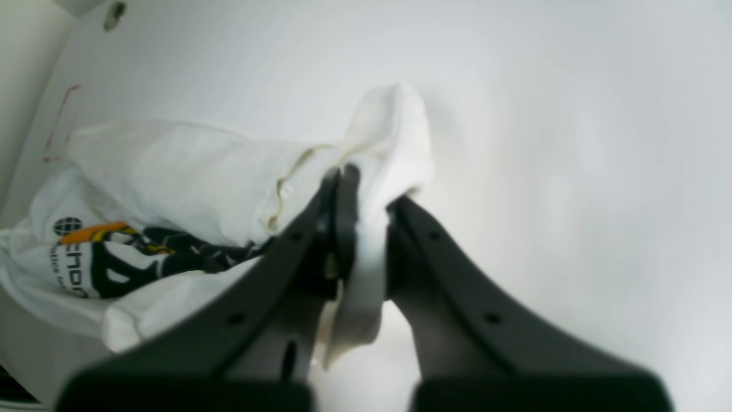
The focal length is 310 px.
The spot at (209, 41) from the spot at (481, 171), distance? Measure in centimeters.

45 cm or so.

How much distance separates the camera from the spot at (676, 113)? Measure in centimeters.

Maybe 22 cm.

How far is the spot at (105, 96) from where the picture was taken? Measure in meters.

Approximately 0.54 m.

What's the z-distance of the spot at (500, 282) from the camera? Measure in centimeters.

Somewhere near 22 cm.

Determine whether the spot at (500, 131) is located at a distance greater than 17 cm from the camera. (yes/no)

yes

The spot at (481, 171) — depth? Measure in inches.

Maybe 10 in.

